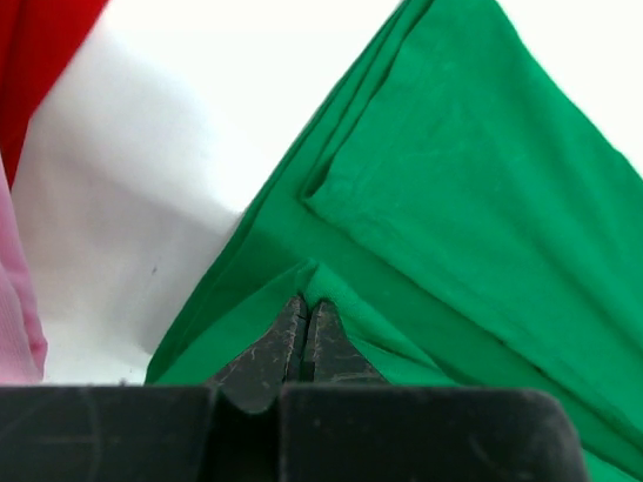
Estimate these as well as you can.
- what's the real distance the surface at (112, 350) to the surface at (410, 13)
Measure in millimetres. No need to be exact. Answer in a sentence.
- They're about 202 mm apart.
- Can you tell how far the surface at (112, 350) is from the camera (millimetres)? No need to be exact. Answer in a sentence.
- I'd estimate 202 mm.
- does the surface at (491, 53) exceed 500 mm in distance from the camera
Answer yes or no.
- No.
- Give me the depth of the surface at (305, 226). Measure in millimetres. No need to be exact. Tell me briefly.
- Roughly 215 mm from the viewpoint.
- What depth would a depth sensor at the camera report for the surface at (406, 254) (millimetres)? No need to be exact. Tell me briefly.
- 227 mm or so.
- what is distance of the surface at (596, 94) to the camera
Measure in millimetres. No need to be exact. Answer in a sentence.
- The surface at (596, 94) sits about 242 mm away.
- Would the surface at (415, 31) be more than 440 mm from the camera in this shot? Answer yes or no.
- No.
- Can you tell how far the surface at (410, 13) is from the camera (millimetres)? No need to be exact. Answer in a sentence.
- I'd estimate 212 mm.
